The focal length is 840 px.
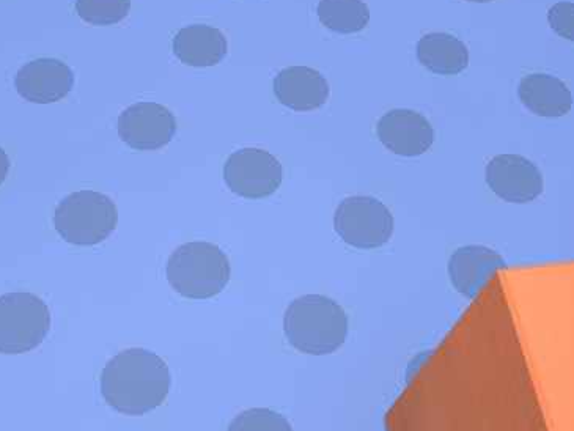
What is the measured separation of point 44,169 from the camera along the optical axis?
8.70 inches

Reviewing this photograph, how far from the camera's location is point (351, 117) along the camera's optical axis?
24.0 cm

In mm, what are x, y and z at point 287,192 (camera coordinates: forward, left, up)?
(226, 0, 6)

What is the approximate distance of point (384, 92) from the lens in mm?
246

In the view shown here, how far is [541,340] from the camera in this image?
12.2cm

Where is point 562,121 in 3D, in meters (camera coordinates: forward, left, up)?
(0.248, -0.080, 0.027)

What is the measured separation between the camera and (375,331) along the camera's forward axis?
8.23 inches

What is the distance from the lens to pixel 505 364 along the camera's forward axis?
0.421 feet

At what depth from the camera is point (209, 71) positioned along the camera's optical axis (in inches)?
9.56

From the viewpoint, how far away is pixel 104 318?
0.203 m

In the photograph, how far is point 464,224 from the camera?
227 mm
